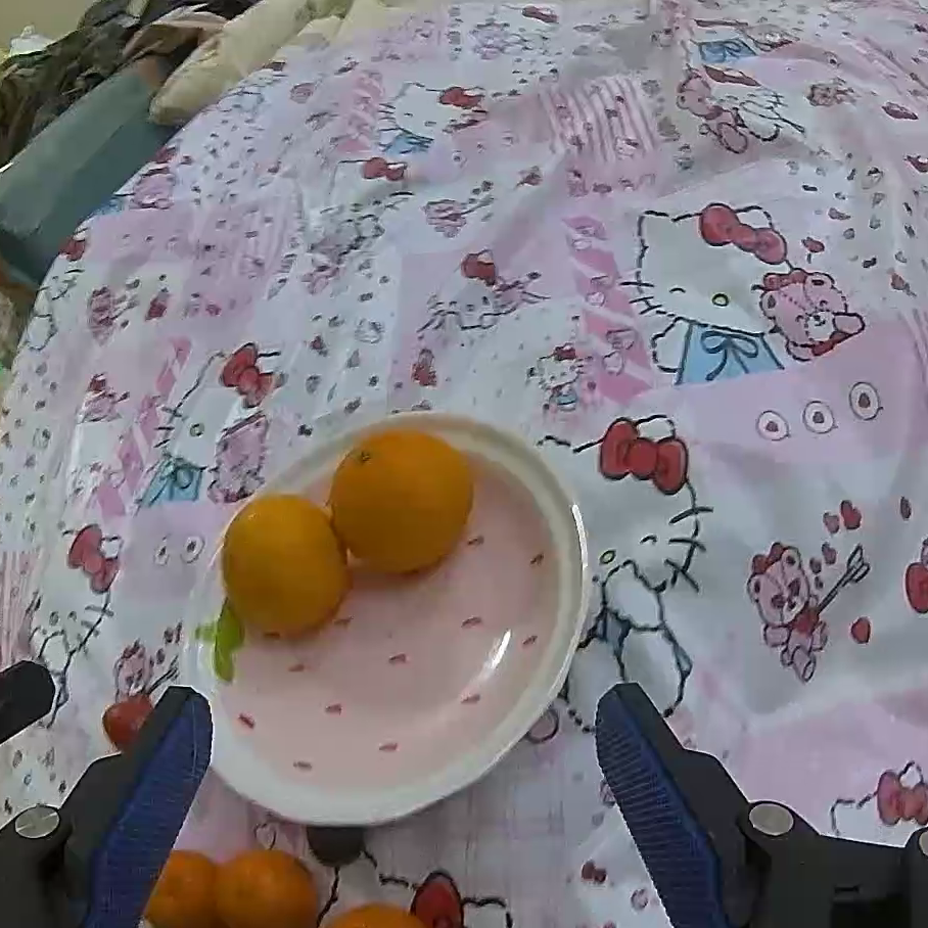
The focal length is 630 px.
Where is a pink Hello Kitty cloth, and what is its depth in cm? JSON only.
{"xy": [856, 310], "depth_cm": 22.1}
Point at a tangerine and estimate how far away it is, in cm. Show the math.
Pixel: (403, 494)
Edges: (401, 427), (401, 572)
Apparent size = 572 − 427 = 145 px
Physical size ≈ 6.4 cm
Depth = focal length × physical size ÷ apparent size = 630 × 6.4 ÷ 145 = 27.8 cm
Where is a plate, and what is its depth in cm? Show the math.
Pixel: (363, 720)
Edges: (233, 788), (538, 451)
Apparent size = √((538 − 233)² + (788 − 451)²) = 455 px
Physical size ≈ 19.4 cm
Depth = focal length × physical size ÷ apparent size = 630 × 19.4 ÷ 455 = 26.9 cm
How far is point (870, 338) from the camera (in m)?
0.213
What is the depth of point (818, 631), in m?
0.196
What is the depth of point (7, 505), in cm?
46.2
